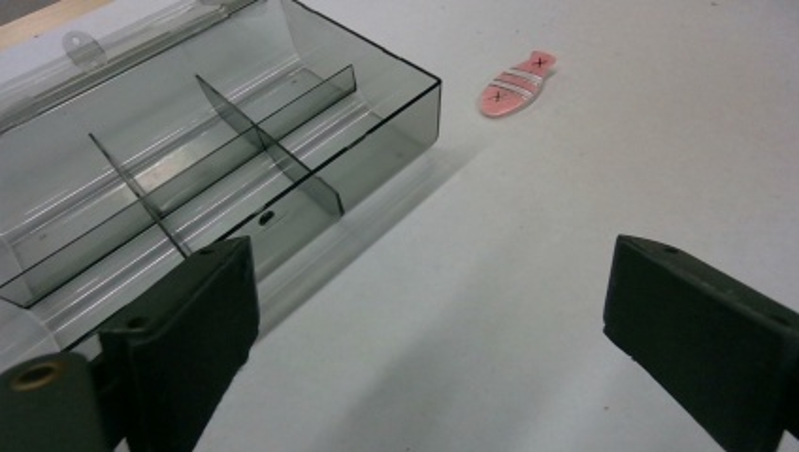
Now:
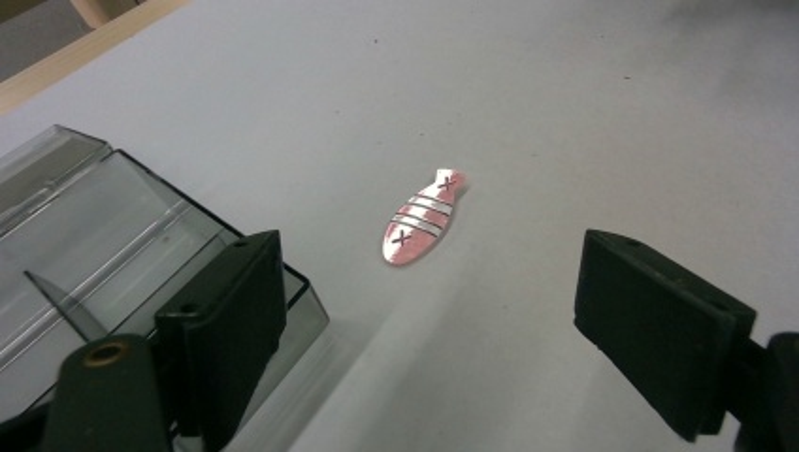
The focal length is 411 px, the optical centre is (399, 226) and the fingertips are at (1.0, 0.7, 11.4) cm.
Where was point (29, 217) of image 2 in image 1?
[210, 27]
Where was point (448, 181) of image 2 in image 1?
[541, 61]
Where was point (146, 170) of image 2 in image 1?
[300, 6]
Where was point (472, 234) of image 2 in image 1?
[557, 104]
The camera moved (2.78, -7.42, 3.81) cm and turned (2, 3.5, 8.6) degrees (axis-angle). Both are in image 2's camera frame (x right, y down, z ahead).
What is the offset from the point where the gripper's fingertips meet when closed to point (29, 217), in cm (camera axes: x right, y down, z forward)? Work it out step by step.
Match in image 1: (210, 27)
Lens distortion: small
Corrected for the turn = (210, 27) rotated by (-2, -3.5, -8.6) degrees = (154, 71)
Parallax in y = 71 - 217 = -146 px
Pixels from centre = 71 - 226 = -155 px
Depth = (focal length * move down - pixels from centre * move ahead) / parallax = (411 * (-7.42) - (-155) * 3.81) / (-146) = (-3049.62 - (-590.55)) / (-146) = -2459.07 / (-146) = 16.8 cm
Right of the camera ≈ -15.3 cm
Down from the camera ≈ -0.4 cm
Offset = (right, down, depth) - fingertips = (-15.3, -0.4, 16.8) - (1.0, 0.7, 11.4) = (-16.3, -1.1, 5.4) cm
Is that point where the fingertips would close? no
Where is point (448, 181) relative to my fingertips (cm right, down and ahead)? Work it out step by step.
Match in image 1: (541, 61)
Lens distortion: small
Corrected for the turn = (541, 61) rotated by (-2, -3.5, -8.6) degrees = (488, 63)
Parallax in y = 63 - 181 = -118 px
Pixels from centre = 63 - 226 = -163 px
Depth = (focal length * move down - pixels from centre * move ahead) / parallax = (411 * (-7.42) - (-163) * 3.81) / (-118) = (-3049.62 - (-621.03)) / (-118) = -2428.59 / (-118) = 20.6 cm
Right of the camera = (x - centre x) * depth / focal length = (448 - 399) * 20.6 / 411 = 2.5 cm
Down from the camera = (y - centre y) * depth / focal length = (181 - 226) * 20.6 / 411 = -2.3 cm
Offset = (right, down, depth) - fingertips = (2.5, -2.3, 20.6) - (1.0, 0.7, 11.4) = (1.5, -3.0, 9.2) cm
Is that point where the fingertips would close? no
